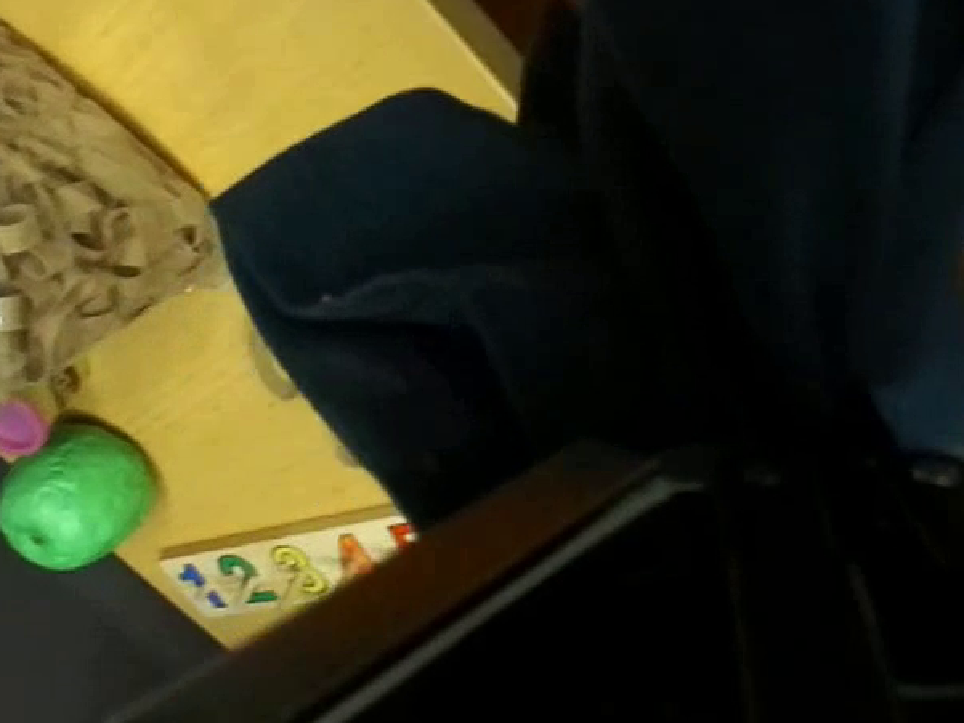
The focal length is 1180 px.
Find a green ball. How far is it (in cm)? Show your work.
Position in the image: (79, 486)
Endpoints: (35, 454), (116, 545)
Apparent span = √((116 - 35)² + (545 - 454)²) = 122 px
Physical span ≈ 6.8 cm
Distance = focal length · physical span / apparent span = 1180 · 6.8 / 122 = 65.8 cm
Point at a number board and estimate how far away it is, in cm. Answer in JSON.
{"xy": [263, 571], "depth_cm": 72.6}
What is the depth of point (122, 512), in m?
0.67
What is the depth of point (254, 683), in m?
0.09
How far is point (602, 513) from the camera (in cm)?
11.5
